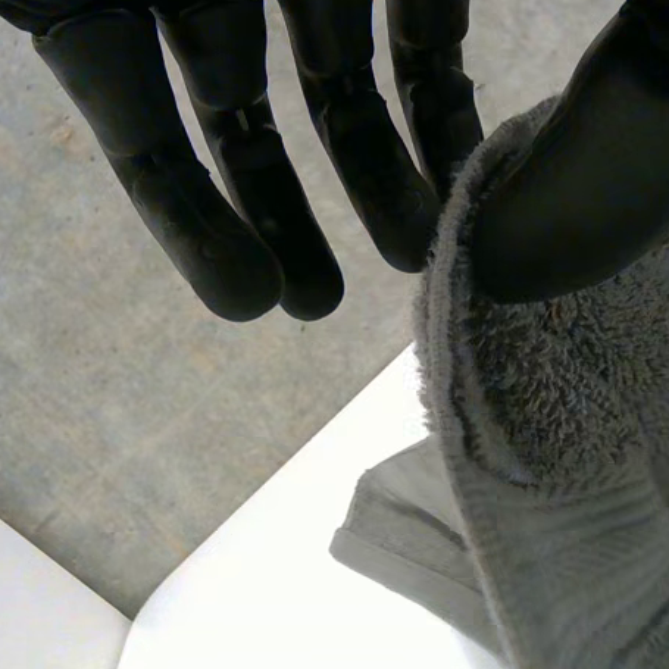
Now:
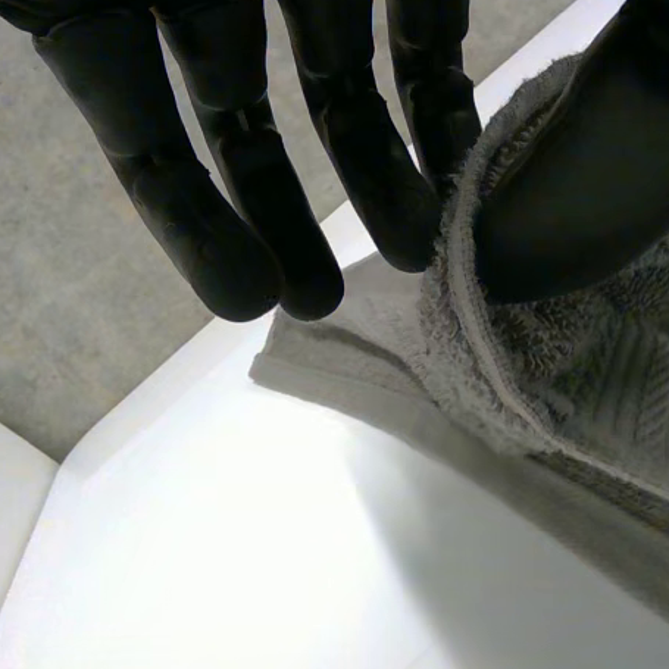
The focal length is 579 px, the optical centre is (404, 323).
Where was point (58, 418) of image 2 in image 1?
[132, 571]
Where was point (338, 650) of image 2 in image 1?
out of view
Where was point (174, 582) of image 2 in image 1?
out of view
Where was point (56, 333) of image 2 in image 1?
[134, 485]
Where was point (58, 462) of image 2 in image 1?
[130, 619]
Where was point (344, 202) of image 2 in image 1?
[409, 344]
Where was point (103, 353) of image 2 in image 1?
[178, 503]
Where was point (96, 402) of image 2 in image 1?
[169, 553]
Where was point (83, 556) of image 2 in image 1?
out of view
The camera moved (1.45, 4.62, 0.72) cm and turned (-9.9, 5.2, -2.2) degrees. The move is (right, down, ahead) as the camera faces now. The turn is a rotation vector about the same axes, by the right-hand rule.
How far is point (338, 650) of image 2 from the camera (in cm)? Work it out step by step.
Match in image 1: out of view, so can't triangulate
Depth by eye ≈ 20.1 cm
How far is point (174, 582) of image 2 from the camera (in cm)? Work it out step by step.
Match in image 1: out of view, so can't triangulate
Depth by eye ≈ 30.1 cm
